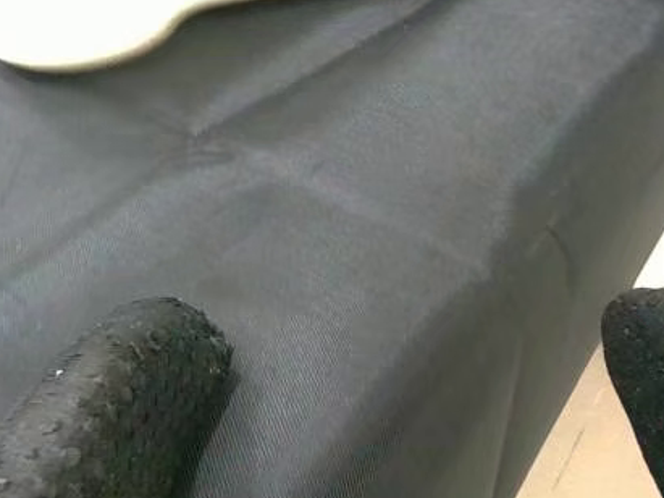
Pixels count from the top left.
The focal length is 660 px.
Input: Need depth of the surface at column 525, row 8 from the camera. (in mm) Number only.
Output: 210
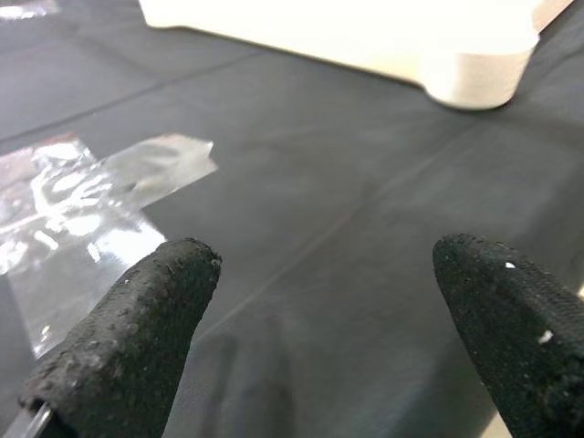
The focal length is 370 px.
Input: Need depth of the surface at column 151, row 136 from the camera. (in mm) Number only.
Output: 240
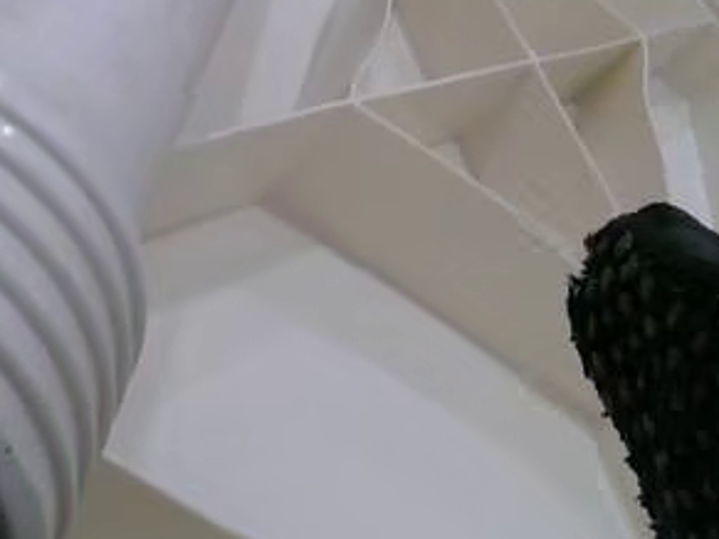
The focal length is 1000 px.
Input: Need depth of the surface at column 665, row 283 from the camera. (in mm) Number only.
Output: 89
